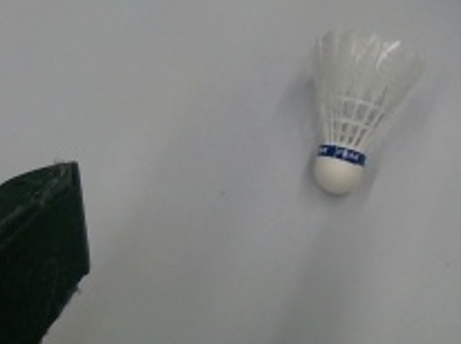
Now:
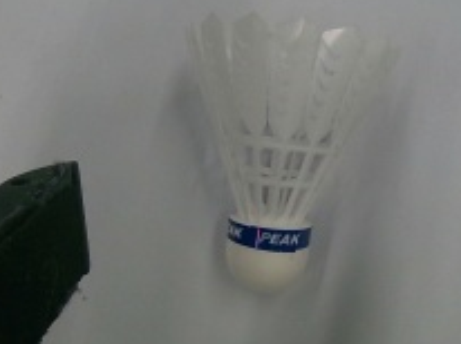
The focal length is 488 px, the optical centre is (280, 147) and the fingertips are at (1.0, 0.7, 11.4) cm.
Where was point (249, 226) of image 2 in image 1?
[331, 146]
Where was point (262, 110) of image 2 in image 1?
[348, 80]
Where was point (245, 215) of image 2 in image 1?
[329, 141]
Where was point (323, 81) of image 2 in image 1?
[382, 67]
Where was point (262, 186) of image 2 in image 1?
[342, 123]
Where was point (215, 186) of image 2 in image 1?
[310, 139]
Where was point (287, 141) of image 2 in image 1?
[359, 98]
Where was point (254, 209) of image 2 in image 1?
[335, 136]
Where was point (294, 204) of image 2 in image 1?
[358, 137]
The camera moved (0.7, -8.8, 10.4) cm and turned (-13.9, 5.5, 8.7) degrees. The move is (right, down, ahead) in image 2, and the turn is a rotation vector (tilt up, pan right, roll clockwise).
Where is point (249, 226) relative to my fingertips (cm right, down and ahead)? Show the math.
Same point in image 1: (331, 146)
Lens distortion: small
Without the rotation = (331, 146) rotated by (13.9, -5.5, -8.7) degrees = (275, 21)
Disparity in y = 21 - 226 = -205 px
Pixels from centre = 21 - 147 = -126 px
Depth = (focal length × move down - pixels from centre × move ahead) / disparity = (488 × (-8.8) - (-126) × 10.4) / (-205) = (-4294.4 - (-1310.4)) / (-205) = -2984 / (-205) = 14.6 cm
Right of the camera = (x - centre x) × depth / focal length = (249 - 280) × 14.6 / 488 = -0.9 cm
Down from the camera = (y - centre y) × depth / focal length = (226 - 147) × 14.6 / 488 = 2.4 cm
Offset = (right, down, depth) - fingertips = (-0.9, 2.4, 14.6) - (1.0, 0.7, 11.4) = (-1.9, 1.7, 3.2) cm
Would closing now pinch that exact spot? no
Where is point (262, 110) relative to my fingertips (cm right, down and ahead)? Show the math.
Same point in image 1: (348, 80)
Lens distortion: small
Without the rotation = (348, 80) rotated by (13.9, -5.5, -8.7) degrees = (283, -53)
Disparity in y = -53 - 110 = -163 px
Pixels from centre = -53 - 147 = -200 px
Depth = (focal length × move down - pixels from centre × move ahead) / disparity = (488 × (-8.8) - (-200) × 10.4) / (-163) = (-4294.4 - (-2080)) / (-163) = -2214.4 / (-163) = 13.6 cm
Right of the camera = (x - centre x) × depth / focal length = (262 - 280) × 13.6 / 488 = -0.5 cm
Down from the camera = (y - centre y) × depth / focal length = (110 - 147) × 13.6 / 488 = -1.0 cm
Offset = (right, down, depth) - fingertips = (-0.5, -1.0, 13.6) - (1.0, 0.7, 11.4) = (-1.5, -1.7, 2.2) cm
Would closing now pinch that exact spot? no
